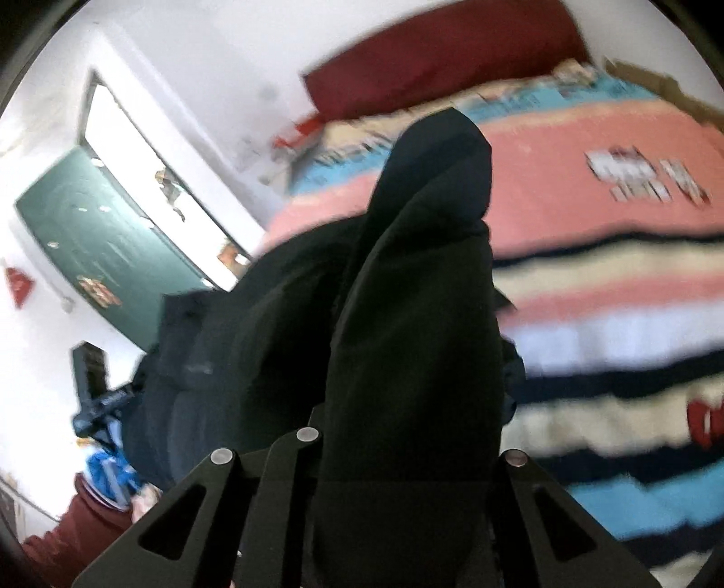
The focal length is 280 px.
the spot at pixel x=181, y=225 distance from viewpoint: 1831 millimeters
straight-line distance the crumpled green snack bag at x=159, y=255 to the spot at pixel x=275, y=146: not in view
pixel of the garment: x=421, y=281
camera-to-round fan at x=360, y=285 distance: round fan not found
